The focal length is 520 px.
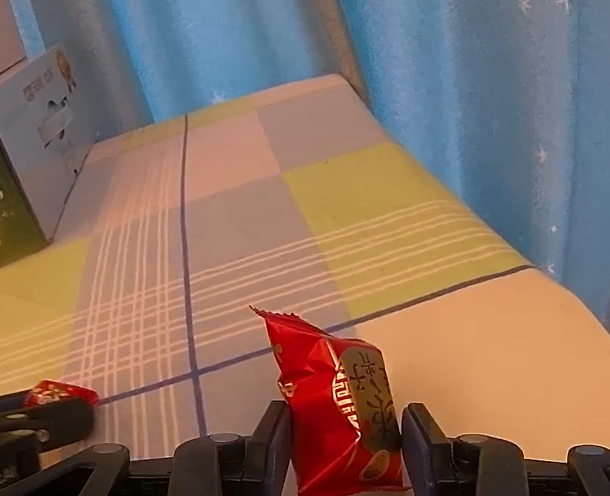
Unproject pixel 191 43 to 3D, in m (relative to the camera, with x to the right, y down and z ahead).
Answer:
(-0.151, -0.266, 0.652)

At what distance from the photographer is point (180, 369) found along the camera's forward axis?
0.800ft

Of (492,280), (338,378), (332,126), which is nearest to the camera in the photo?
(338,378)

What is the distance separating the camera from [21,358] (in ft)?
0.913

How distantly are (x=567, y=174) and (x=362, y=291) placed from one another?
0.508 m

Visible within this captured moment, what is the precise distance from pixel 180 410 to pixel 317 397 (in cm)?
10.9

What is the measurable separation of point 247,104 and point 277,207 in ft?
0.802

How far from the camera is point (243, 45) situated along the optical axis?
25.54 inches

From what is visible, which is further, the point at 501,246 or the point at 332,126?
the point at 332,126

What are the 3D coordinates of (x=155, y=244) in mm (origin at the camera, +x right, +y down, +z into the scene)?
(-99, -3, 345)

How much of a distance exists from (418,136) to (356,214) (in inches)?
16.16

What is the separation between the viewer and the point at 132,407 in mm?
230

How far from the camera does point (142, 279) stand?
0.314 m

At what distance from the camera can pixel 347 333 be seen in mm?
239

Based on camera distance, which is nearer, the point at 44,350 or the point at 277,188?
the point at 44,350

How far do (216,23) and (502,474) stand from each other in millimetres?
665

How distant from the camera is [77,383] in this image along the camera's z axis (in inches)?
9.83

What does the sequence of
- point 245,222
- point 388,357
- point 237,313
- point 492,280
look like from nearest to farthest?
point 388,357, point 492,280, point 237,313, point 245,222

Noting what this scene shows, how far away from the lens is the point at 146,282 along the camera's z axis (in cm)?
30.9

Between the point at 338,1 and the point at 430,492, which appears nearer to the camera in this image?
the point at 430,492

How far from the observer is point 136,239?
14.03 inches

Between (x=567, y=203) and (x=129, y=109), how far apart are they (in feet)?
1.910

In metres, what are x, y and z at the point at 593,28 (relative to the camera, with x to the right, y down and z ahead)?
(0.342, -0.275, 0.541)
